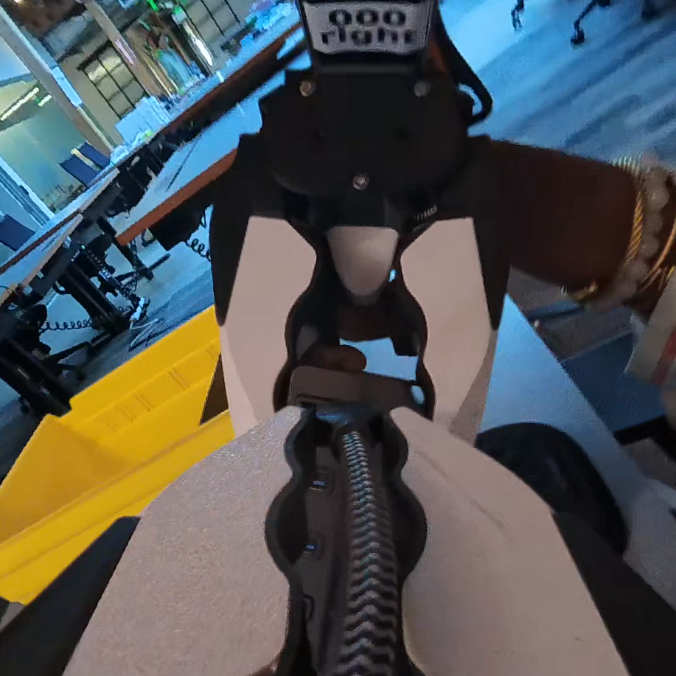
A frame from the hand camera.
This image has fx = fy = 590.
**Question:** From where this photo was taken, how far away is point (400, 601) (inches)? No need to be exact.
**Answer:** 3

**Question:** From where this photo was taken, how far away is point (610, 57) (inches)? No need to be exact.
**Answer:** 114

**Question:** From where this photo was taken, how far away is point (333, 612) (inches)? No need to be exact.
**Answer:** 6

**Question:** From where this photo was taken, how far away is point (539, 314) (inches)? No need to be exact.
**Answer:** 65

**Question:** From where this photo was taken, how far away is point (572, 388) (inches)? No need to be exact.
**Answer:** 14

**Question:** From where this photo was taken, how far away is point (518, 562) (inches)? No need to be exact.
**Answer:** 3

